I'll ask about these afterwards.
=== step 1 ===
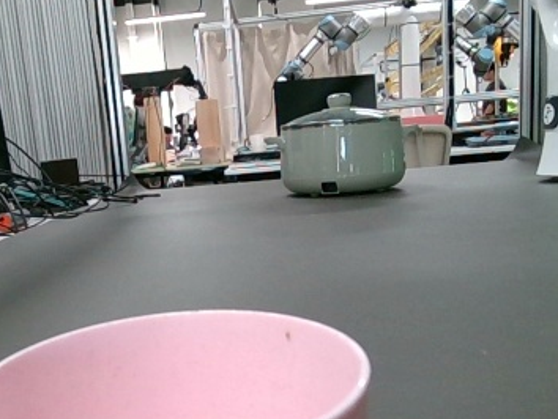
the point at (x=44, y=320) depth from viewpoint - 0.451 m
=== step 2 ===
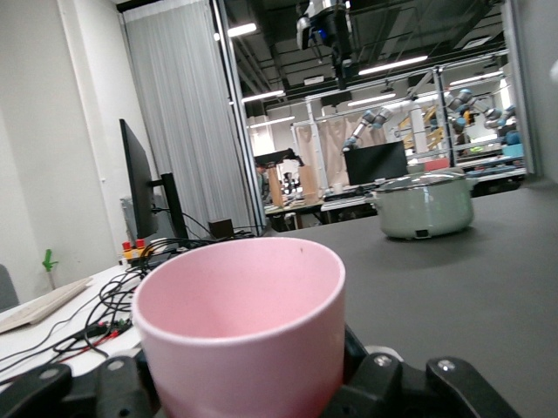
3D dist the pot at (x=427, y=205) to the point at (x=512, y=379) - 0.580 m
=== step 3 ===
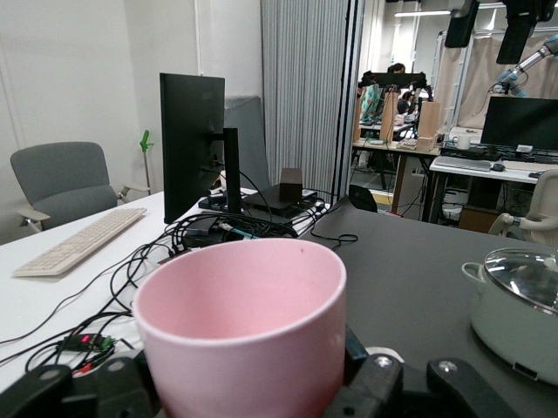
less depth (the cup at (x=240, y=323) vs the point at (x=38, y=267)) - The cup at (x=240, y=323)
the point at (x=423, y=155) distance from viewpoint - 2.484 m
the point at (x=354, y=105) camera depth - 1.195 m
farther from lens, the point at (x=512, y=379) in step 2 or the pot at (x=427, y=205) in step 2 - The pot at (x=427, y=205) in step 2
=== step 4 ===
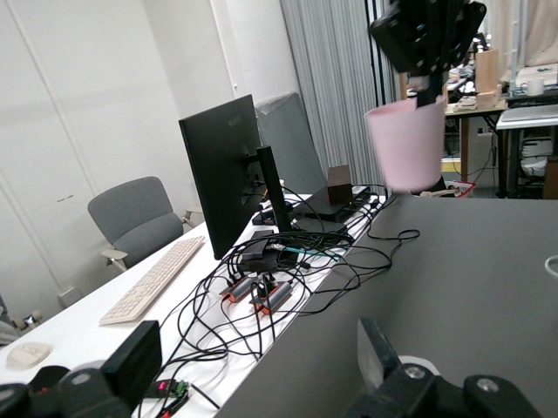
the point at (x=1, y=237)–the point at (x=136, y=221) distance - 0.668 m
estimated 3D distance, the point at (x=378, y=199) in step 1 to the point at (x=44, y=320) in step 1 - 0.748 m
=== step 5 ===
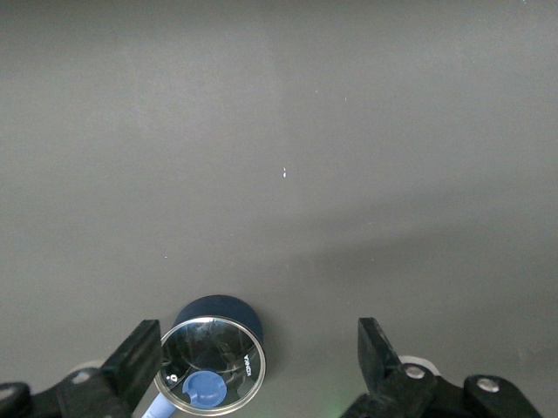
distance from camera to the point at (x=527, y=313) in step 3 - 0.518 m
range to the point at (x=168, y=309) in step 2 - 0.122 m
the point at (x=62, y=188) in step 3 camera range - 1.745 m
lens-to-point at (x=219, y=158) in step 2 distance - 2.748 m
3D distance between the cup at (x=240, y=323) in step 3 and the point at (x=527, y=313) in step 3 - 0.561 m
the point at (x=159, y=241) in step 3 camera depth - 0.979 m
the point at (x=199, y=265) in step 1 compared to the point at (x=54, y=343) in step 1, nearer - The point at (x=54, y=343) in step 1
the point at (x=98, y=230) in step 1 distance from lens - 0.976 m
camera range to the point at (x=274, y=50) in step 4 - 2.338 m
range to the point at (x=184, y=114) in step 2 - 2.776 m
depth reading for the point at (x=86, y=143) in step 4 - 2.070 m
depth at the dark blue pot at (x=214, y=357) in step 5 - 0.508 m
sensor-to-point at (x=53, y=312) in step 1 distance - 0.471 m
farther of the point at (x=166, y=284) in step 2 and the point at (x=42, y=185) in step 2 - The point at (x=42, y=185) in step 2
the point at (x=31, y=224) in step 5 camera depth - 0.535 m
